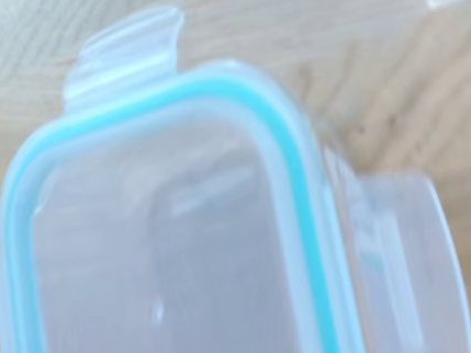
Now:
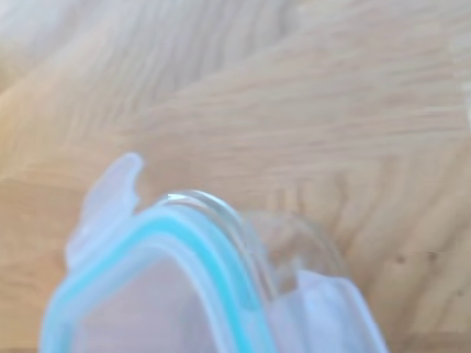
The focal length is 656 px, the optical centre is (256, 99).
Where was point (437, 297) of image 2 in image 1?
[397, 154]
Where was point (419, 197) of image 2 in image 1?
[381, 71]
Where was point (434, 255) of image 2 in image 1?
[393, 119]
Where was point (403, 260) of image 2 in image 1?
[363, 130]
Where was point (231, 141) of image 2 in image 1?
[188, 53]
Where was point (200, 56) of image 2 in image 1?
out of view
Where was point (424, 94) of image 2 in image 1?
out of view
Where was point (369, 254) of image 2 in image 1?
[332, 130]
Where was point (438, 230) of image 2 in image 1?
[398, 96]
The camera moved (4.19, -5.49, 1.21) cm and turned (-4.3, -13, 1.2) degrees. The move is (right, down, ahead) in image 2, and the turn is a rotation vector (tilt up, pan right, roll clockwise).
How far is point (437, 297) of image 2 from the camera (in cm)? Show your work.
Same point in image 1: (397, 154)
Lens distortion: small
Corrected for the turn = (397, 154) rotated by (4.3, 13, -1.2) degrees = (564, 102)
Parallax in y = 102 - 297 = -195 px
Pixels from centre = 102 - 99 = 3 px
Depth = (focal length * move down - pixels from centre * move ahead) / parallax = (656 * (-5.49) - 3 * 1.21) / (-195) = (-3601.44 - 3.63) / (-195) = -3605.07 / (-195) = 18.5 cm
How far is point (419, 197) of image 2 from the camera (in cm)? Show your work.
Same point in image 1: (381, 71)
Lens distortion: small
Corrected for the turn = (381, 71) rotated by (4.3, 13, -1.2) degrees = (545, 13)
Parallax in y = 13 - 197 = -184 px
Pixels from centre = 13 - 99 = -86 px
Depth = (focal length * move down - pixels from centre * move ahead) / parallax = (656 * (-5.49) - (-86) * 1.21) / (-184) = (-3601.44 - (-104.06)) / (-184) = -3497.38 / (-184) = 19.0 cm
